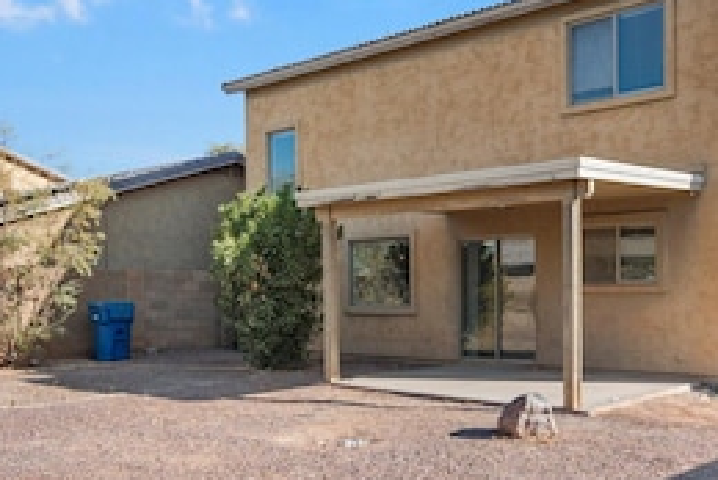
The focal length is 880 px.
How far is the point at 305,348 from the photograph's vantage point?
14705 millimetres

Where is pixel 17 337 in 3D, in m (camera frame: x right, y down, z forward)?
(-6.28, 1.85, 16.71)

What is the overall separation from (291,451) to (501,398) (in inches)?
137

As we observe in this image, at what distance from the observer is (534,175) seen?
9.87m

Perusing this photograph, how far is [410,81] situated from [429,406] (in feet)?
22.7

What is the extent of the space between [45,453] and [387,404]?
4.24m

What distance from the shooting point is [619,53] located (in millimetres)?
12685

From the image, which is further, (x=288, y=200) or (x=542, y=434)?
(x=288, y=200)

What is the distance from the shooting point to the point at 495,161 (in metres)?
14.1

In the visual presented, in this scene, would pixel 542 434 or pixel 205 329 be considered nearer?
pixel 542 434

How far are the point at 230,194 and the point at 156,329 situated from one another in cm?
469

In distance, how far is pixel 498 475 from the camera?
685 cm

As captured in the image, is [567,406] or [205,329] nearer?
[567,406]

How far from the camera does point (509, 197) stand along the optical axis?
1070cm

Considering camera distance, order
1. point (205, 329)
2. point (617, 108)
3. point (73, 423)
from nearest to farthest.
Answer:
point (73, 423) < point (617, 108) < point (205, 329)

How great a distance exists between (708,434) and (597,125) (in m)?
5.77

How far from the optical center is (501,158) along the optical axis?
13956 mm

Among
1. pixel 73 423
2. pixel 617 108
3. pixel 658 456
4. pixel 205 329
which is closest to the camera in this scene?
pixel 658 456

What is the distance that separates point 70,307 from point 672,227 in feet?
36.8

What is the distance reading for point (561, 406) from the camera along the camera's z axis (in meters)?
9.86

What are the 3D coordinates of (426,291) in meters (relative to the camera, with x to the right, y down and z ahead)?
(1.20, 0.90, 15.09)

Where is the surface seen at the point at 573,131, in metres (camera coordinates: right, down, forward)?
(3.25, -1.63, 13.09)

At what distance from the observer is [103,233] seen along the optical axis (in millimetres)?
18889
